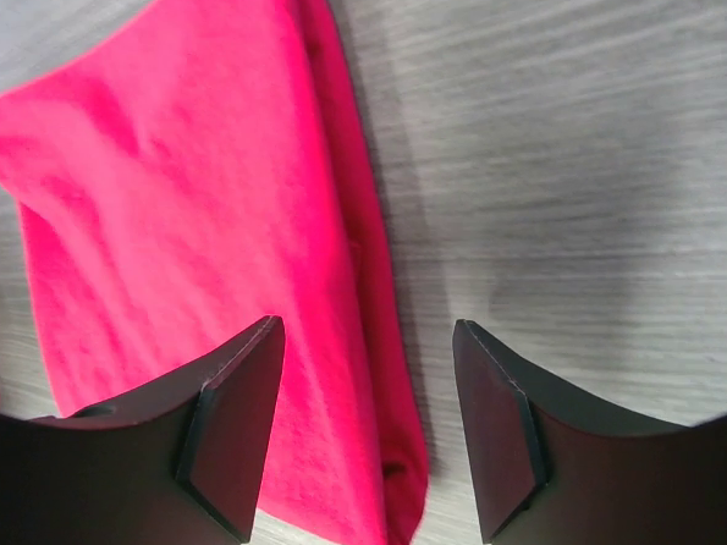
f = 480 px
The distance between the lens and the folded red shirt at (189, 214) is 18.7 centimetres.
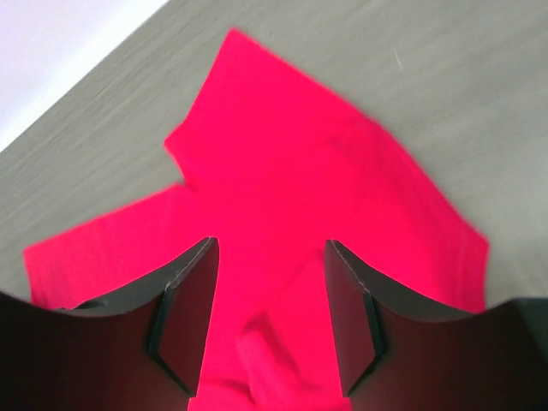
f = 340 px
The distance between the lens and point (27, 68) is 43.8 centimetres.
